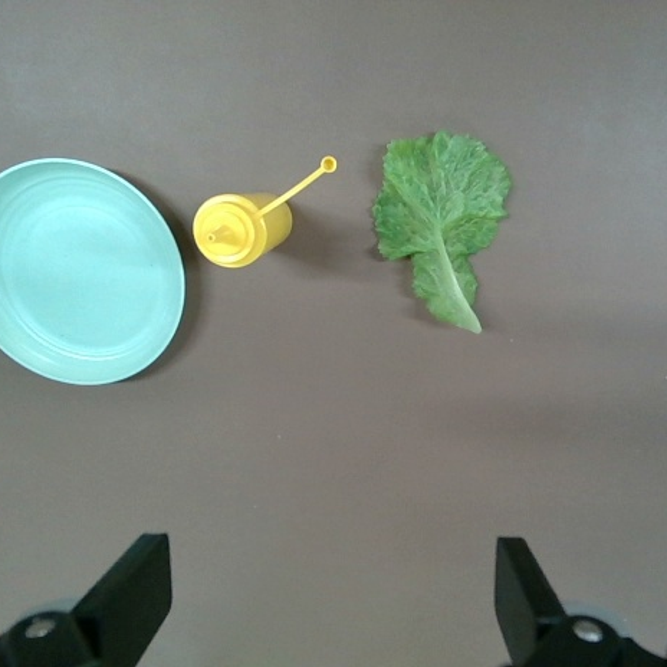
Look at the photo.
### If the gripper closed right now aiming at the green lettuce leaf, on which side of the green lettuce leaf, from the camera's view, would the gripper close, left or right? Format: JSON
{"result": "left"}

### If I nudge the green lettuce leaf horizontally to increase its separation from the gripper, does it move right or left? Format: JSON
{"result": "right"}

